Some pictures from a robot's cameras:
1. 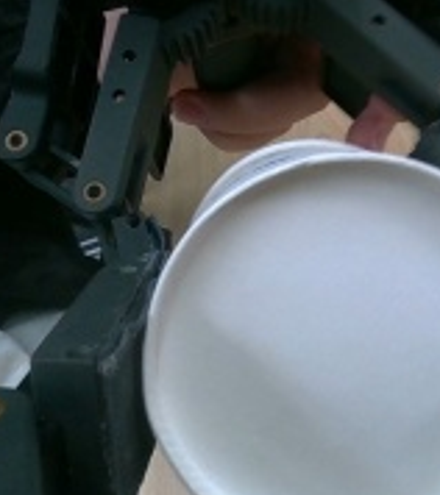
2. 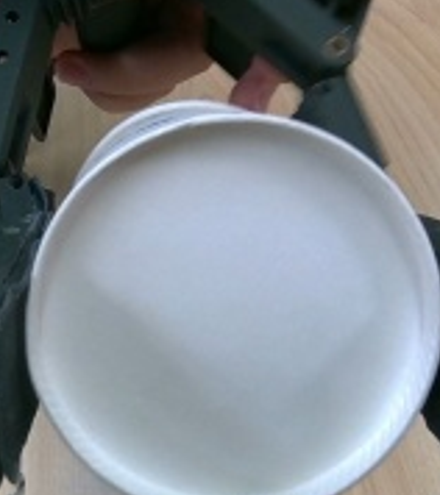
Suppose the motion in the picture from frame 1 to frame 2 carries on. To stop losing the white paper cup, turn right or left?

Left

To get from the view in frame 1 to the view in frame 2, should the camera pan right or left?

Right

